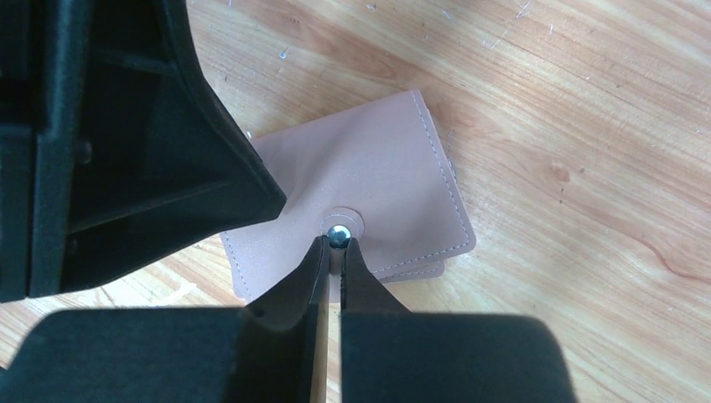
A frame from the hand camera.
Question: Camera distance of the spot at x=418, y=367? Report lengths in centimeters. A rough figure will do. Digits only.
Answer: 3

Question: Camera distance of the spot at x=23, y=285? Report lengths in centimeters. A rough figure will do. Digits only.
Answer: 8

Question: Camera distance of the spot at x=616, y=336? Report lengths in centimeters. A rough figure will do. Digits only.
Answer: 15

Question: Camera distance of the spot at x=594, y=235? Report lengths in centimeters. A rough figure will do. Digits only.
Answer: 15

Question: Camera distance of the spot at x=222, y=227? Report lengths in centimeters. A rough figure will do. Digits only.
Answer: 13

